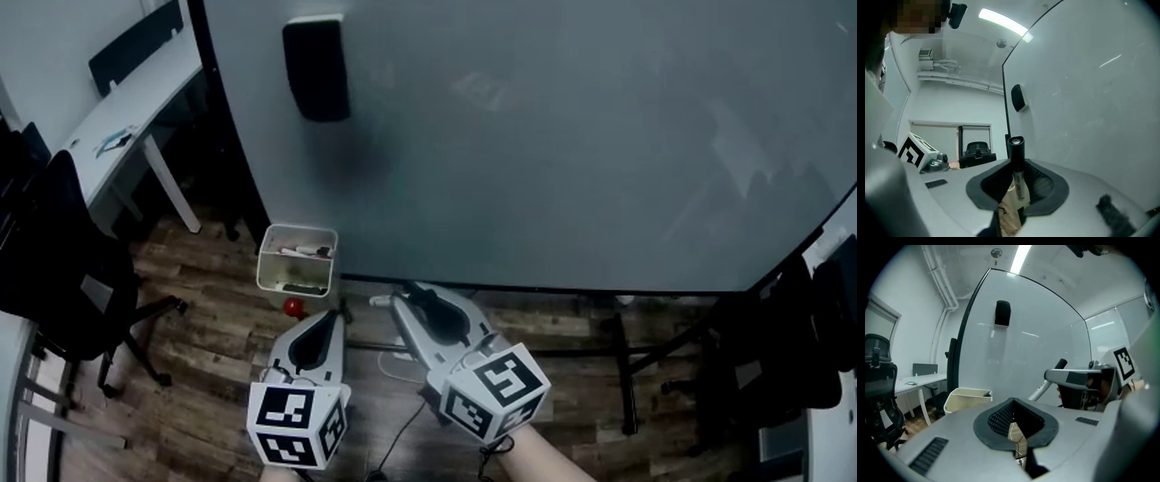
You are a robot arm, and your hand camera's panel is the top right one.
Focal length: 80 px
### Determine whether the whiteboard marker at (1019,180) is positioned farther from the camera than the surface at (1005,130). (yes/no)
no

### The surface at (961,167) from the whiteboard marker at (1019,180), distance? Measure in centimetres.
112.8 centimetres

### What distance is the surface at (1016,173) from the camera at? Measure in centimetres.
8.8 centimetres

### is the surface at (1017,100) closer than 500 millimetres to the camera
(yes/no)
yes

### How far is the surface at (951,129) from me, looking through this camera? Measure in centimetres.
165.4 centimetres

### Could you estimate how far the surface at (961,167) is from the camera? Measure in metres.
0.800 metres

